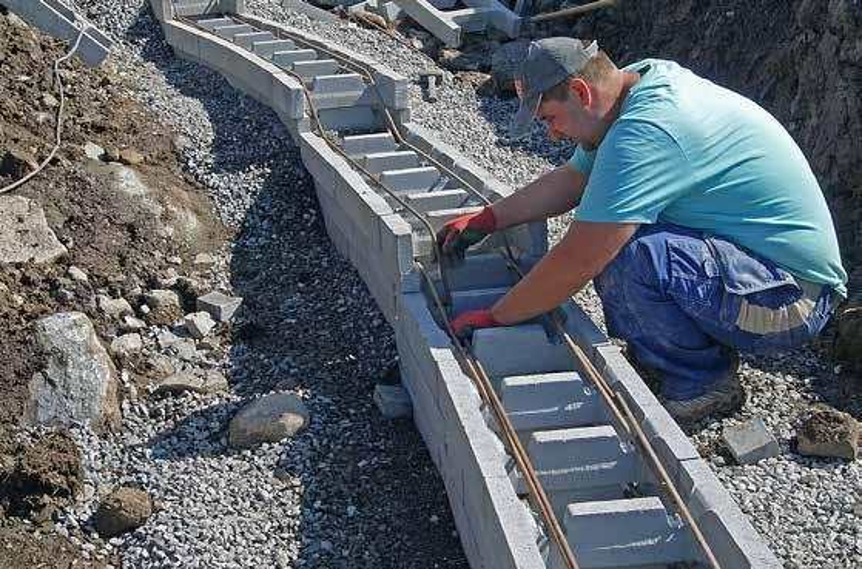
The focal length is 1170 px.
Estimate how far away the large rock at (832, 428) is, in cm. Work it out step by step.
Endpoints: (795, 431), (861, 431)
True size: about 29.8 cm
Size in pixels = 861 - 795 = 66 px
Depth = focal length * true size / size in pixels = 1170 * 29.8 / 66 = 528.3 cm
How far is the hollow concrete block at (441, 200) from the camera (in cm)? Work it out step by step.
Endpoints: (409, 202), (469, 195)
True size: about 33.7 cm
Size in pixels = sqrt((469 - 409)^2 + (202 - 195)^2) = 60 px
Depth = focal length * true size / size in pixels = 1170 * 33.7 / 60 = 657.1 cm
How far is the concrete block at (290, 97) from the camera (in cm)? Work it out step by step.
Endpoints: (284, 71), (287, 117)
True size: about 30.2 cm
Size in pixels = sqrt((287 - 284)^2 + (117 - 71)^2) = 46 px
Depth = focal length * true size / size in pixels = 1170 * 30.2 / 46 = 768.1 cm
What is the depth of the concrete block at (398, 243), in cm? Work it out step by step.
Endpoints: (391, 213), (395, 281)
True size: about 32.4 cm
Size in pixels = sqrt((395 - 391)^2 + (281 - 213)^2) = 68 px
Depth = focal length * true size / size in pixels = 1170 * 32.4 / 68 = 557.5 cm
